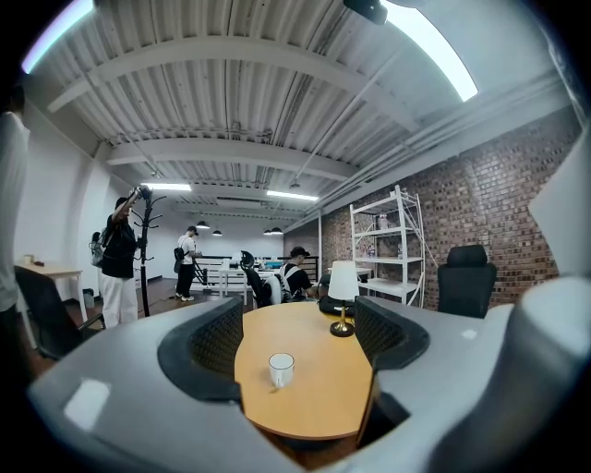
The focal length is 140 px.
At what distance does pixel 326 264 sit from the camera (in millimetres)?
4155

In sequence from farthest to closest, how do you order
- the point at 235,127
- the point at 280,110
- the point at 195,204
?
the point at 195,204 → the point at 235,127 → the point at 280,110

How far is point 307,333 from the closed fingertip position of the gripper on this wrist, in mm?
672

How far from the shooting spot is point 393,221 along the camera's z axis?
209.0cm

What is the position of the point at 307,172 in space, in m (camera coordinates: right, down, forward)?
(0.211, -1.131, 2.440)

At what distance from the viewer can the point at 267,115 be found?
1.537 m

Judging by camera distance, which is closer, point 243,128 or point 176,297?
point 243,128

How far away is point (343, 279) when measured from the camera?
0.602 meters

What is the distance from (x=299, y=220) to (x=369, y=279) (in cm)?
350.0

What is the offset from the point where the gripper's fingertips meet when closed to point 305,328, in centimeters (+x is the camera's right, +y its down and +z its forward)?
(4.4, 45.9, 55.2)

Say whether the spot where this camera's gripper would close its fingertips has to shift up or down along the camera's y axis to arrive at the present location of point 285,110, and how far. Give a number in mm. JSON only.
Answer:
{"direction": "up", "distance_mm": 1661}

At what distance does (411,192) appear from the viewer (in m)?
1.795

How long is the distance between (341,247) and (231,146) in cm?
328.8

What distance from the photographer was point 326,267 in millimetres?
4146

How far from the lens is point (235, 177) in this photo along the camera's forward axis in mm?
3193

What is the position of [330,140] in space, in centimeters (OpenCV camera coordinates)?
(57.1, -153.5, 202.1)

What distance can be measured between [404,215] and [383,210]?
661mm

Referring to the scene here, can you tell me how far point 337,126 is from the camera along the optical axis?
1.697 metres

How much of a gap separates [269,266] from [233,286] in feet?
4.609

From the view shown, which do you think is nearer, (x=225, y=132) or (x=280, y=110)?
(x=280, y=110)

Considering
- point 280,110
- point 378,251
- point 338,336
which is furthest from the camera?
point 378,251

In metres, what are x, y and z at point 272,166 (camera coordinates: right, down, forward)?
(-0.393, -1.156, 2.255)

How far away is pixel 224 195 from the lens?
12.043 ft

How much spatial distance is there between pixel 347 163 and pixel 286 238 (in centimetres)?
410.3

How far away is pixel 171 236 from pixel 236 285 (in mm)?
3198

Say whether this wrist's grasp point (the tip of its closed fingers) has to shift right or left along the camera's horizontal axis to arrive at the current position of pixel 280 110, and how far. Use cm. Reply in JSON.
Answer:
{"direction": "left", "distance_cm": 20.8}

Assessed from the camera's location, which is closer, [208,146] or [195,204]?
[208,146]
